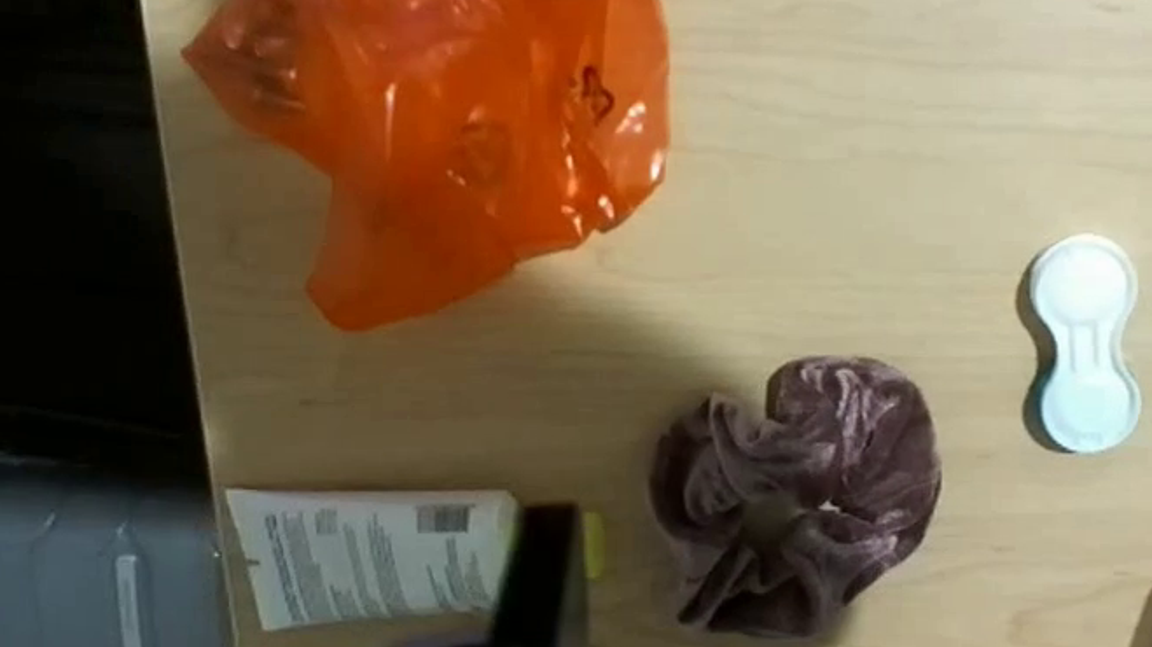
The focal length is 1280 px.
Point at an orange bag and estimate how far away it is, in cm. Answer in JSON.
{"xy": [464, 93], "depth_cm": 34.9}
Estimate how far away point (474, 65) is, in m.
0.349
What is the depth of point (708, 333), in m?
0.405
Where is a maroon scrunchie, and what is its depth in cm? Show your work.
Pixel: (796, 497)
Edges: (662, 531), (942, 466)
Apparent size = √((942 - 662)² + (531 - 466)²) = 287 px
Physical size ≈ 8.9 cm
Distance = focal length × physical size / apparent size = 1280 × 8.9 / 287 = 39.7 cm
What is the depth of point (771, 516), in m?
0.417
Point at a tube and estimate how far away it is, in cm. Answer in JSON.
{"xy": [378, 558], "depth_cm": 41.8}
